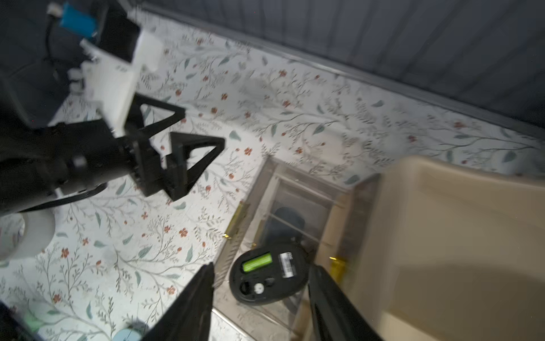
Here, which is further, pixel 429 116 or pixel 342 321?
pixel 429 116

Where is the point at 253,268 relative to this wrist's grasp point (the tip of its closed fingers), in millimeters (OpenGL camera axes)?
(-15, -71, -152)

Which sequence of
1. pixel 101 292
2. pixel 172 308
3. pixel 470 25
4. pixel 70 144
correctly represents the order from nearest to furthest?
pixel 172 308 < pixel 70 144 < pixel 470 25 < pixel 101 292

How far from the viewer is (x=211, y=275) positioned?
0.084 metres

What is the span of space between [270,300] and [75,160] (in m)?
0.237

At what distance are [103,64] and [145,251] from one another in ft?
1.108

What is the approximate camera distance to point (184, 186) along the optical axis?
202 mm

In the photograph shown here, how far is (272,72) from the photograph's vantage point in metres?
0.462

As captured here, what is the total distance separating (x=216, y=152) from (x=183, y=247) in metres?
0.243

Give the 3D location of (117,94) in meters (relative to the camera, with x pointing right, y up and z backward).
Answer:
(-0.124, 0.057, -0.161)

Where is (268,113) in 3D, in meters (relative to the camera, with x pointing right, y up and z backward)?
(0.009, 0.115, -0.435)

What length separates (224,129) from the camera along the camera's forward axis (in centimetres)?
43.5

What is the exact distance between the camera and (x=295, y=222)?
36.7 centimetres

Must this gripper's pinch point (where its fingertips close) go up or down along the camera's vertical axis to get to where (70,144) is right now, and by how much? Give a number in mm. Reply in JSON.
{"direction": "up", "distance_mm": 67}

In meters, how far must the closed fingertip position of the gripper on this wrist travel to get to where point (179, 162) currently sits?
0.136

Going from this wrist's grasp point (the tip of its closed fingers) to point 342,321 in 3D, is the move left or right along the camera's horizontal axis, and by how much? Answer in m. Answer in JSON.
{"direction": "right", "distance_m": 0.026}

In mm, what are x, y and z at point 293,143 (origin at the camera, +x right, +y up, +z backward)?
(62, 47, -408)

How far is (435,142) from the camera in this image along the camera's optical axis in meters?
0.376

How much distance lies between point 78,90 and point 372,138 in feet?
2.453

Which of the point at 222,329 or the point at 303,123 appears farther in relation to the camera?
the point at 303,123

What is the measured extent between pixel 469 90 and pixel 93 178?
632mm

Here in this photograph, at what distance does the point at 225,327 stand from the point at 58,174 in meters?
0.329

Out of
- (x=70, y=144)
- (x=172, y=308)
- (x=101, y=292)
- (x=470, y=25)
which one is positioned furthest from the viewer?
(x=101, y=292)

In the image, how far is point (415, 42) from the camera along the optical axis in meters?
0.362

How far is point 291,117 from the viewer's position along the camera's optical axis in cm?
42.5

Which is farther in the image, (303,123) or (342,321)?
(303,123)

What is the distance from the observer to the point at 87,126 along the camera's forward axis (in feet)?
0.530
